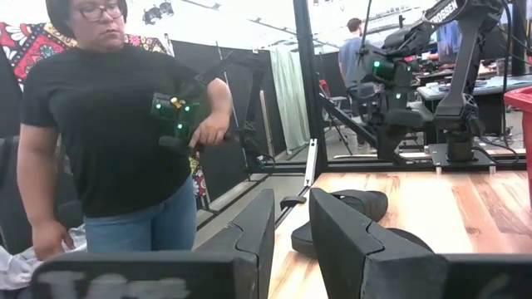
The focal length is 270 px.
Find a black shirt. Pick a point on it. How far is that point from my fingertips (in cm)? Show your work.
Where the fingertips would meet: at (294, 196), depth ~ 10.9 cm
Black shirt: at (89, 90), depth ~ 67.3 cm
Ahead = object depth - fingertip depth = 67.3 - 10.9 = 56.4 cm
Right of the fingertips ~ -46.2 cm
Down from the fingertips ~ -17.1 cm
Total distance = sqrt(ahead**2 + right**2 + down**2) = sqrt(56.4**2 + (-46.2)**2 + (-17.1)**2) = 74.9 cm
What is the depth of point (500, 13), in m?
0.601
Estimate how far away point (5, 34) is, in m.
1.530
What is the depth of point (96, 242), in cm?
75.3
